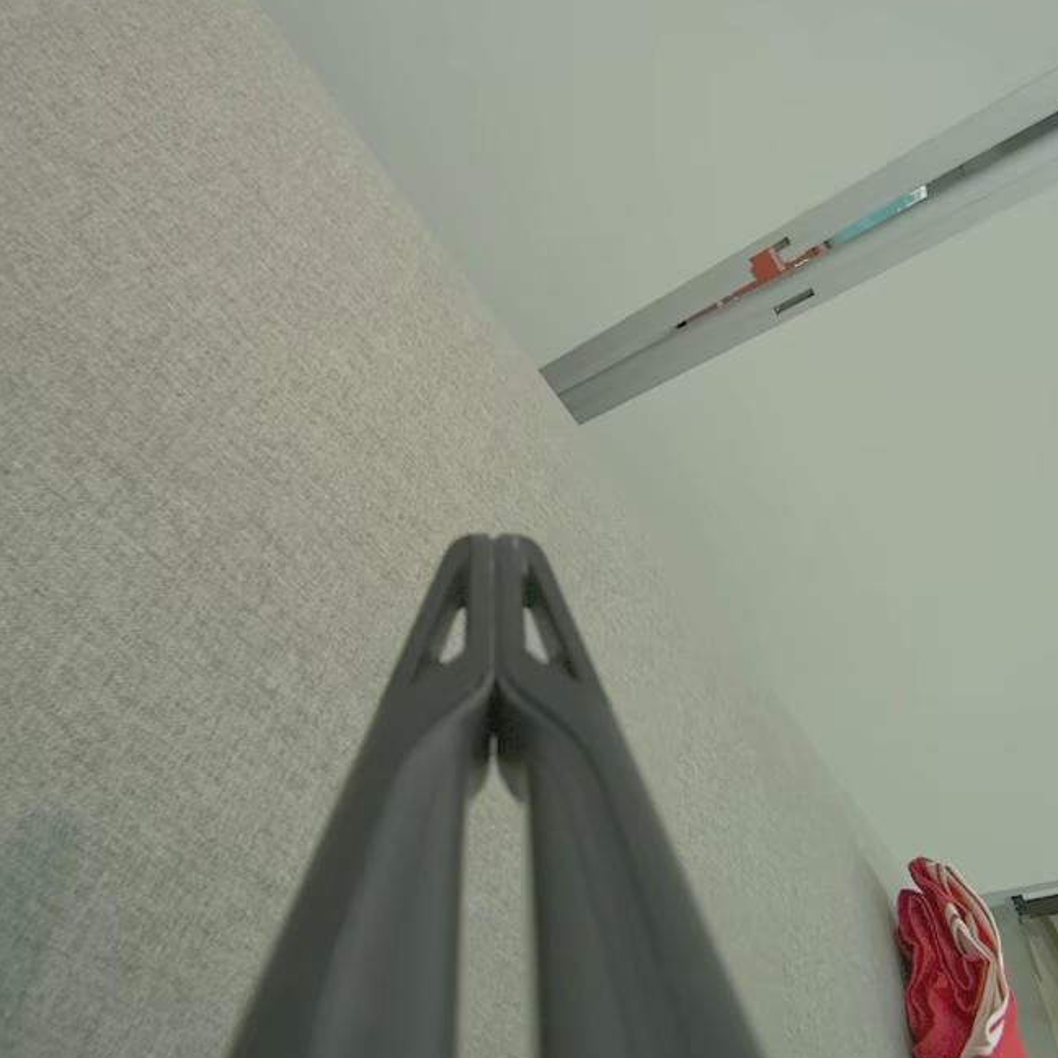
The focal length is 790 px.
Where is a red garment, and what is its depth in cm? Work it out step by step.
Location: (959, 995)
Endpoints: (908, 1013), (1008, 988)
Span in the image = √((1008 - 908)² + (1013 - 988)²) = 103 px
Real span ≈ 6.2 cm
Depth = focal length × real span / span in the image = 790 × 6.2 / 103 = 47.6 cm
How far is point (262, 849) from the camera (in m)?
0.18
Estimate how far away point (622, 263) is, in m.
0.70
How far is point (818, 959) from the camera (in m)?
0.40
